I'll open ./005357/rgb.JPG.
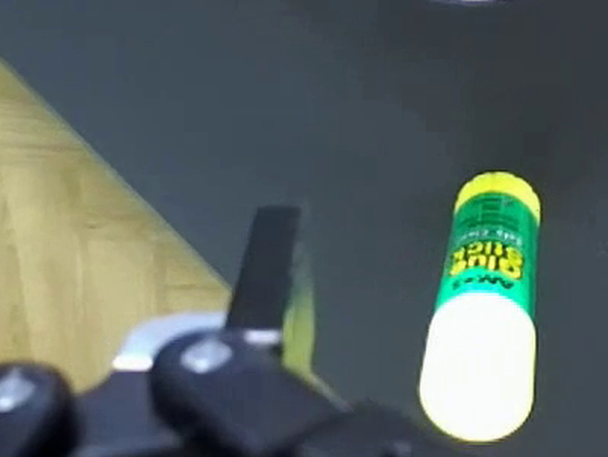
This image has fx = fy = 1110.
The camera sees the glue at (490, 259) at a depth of 33.4 cm.
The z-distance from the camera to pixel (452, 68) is 37.4 cm.
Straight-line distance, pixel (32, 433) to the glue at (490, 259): 24.2 cm.
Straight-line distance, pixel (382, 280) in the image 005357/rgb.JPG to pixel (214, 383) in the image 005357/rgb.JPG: 30.7 cm.
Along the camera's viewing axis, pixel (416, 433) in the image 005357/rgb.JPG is 9.8 cm out.
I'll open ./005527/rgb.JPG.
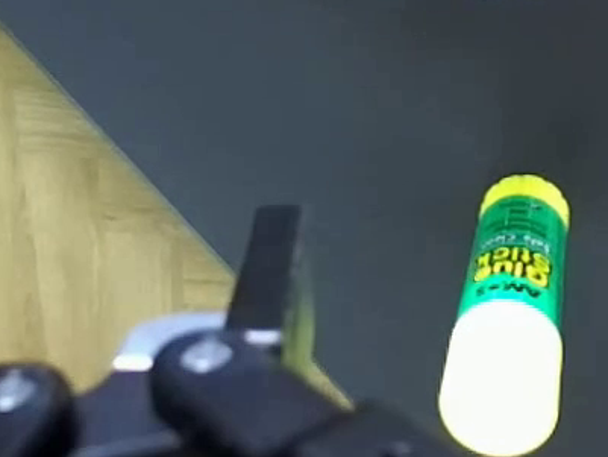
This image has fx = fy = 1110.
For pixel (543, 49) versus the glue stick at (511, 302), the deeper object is pixel (543, 49).
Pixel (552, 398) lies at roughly 28.6 cm from the camera.
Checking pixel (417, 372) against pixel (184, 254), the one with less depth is pixel (417, 372).
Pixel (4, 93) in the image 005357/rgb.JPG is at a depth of 125.2 cm.
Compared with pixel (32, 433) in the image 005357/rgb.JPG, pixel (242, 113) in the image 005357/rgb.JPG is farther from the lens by 29.2 cm.
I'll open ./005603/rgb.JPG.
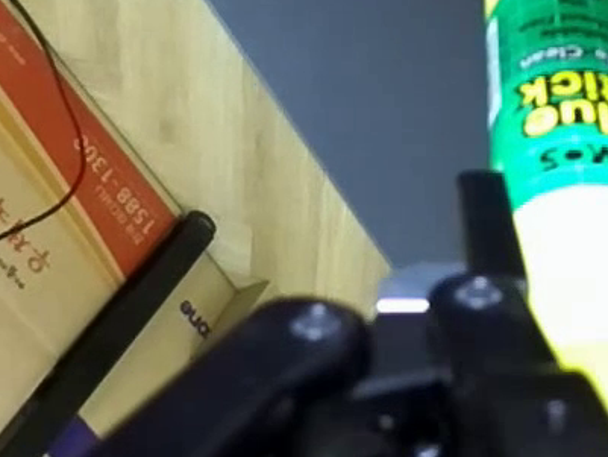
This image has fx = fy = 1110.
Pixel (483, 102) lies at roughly 27.6 cm from the camera.
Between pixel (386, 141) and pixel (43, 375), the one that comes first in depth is pixel (386, 141).
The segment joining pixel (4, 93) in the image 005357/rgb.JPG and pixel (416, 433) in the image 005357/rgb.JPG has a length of 121.4 cm.
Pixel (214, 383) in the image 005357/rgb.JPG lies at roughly 11.4 cm from the camera.
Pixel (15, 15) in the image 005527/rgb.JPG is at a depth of 39.1 cm.
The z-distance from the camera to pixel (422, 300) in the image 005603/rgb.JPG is 13.6 cm.
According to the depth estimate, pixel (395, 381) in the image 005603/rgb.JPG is 12.1 cm from the camera.
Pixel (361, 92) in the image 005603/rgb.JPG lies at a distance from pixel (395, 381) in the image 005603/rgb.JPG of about 17.6 cm.
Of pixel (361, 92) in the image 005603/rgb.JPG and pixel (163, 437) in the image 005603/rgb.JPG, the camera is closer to pixel (163, 437) in the image 005603/rgb.JPG.
